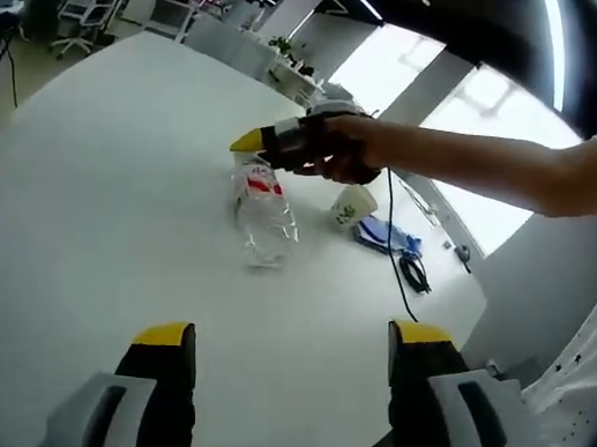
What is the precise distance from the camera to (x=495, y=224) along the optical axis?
1.84 meters

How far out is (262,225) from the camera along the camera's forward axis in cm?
26.7

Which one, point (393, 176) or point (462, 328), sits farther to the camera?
point (393, 176)

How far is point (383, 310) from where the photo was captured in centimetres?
37.4

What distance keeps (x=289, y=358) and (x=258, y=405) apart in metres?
0.06

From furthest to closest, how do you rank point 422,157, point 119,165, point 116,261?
point 422,157, point 119,165, point 116,261

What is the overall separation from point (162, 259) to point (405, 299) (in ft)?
1.45

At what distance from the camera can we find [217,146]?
1.219 ft

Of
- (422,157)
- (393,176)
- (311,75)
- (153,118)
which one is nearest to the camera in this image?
(422,157)

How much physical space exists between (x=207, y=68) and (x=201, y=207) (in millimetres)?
634

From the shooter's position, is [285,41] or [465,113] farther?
[285,41]

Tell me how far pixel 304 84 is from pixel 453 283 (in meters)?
3.42

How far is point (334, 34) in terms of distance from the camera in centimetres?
434.1

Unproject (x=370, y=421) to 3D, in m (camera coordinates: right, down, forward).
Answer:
(0.084, 0.226, 0.201)

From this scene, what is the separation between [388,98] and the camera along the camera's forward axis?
10.386 feet

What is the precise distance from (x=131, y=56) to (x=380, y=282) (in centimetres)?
76.7

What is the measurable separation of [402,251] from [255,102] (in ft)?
2.00

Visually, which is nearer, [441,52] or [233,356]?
[233,356]

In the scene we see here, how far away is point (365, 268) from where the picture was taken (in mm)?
424

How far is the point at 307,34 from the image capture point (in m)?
4.98

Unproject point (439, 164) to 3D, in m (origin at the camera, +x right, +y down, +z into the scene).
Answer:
(0.169, -0.069, 0.250)

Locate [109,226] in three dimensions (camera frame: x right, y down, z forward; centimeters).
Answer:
(-16.8, 0.4, 16.9)

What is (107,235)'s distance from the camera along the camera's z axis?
6.45 inches
